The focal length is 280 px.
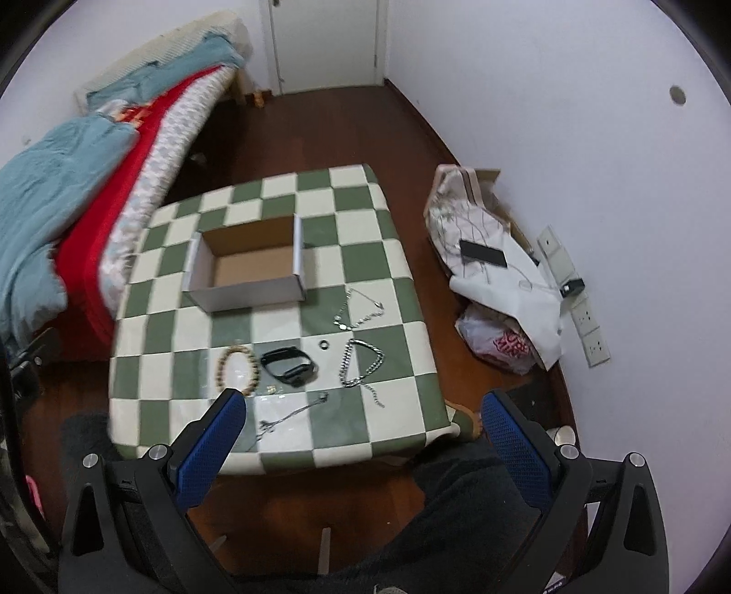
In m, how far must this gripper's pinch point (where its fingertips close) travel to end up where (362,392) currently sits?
0.254

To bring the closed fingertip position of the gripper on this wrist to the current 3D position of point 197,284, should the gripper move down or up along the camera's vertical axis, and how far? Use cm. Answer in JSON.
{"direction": "up", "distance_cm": 7.9}

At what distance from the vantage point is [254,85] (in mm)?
1590

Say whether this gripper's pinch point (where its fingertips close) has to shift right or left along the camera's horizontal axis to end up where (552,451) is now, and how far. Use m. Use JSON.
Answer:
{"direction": "right", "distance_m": 0.056}

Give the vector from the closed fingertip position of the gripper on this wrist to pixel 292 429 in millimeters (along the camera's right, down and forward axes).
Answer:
(-96, 123, 217)

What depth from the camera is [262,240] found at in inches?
17.94

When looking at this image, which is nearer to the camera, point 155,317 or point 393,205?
point 155,317

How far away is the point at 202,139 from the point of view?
4.785 feet

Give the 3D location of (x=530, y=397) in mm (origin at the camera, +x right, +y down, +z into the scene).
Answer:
(536, 279, 765)

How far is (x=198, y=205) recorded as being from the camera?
53.2cm

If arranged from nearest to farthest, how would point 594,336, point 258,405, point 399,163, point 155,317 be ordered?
1. point 258,405
2. point 155,317
3. point 594,336
4. point 399,163

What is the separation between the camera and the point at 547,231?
0.723 metres

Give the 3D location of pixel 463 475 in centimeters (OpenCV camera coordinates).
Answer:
(14.2, 23.5, 33.4)

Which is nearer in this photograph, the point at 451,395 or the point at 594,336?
the point at 594,336

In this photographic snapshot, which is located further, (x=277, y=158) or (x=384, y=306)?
(x=277, y=158)

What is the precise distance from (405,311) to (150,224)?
2.046 ft

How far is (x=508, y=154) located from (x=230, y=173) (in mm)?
1321

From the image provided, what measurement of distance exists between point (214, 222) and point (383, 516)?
2.788 feet

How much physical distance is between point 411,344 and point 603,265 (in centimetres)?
59.5

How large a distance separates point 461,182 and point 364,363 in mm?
718

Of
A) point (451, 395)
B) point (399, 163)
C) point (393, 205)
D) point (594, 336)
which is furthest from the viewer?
point (399, 163)

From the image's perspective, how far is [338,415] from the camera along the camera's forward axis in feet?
1.173

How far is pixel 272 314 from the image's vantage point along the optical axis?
0.420 metres

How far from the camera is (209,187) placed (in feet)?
3.942

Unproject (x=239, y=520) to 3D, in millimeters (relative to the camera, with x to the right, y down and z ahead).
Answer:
(-369, 621, 601)

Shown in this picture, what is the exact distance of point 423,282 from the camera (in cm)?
97.5

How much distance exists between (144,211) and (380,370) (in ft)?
2.388
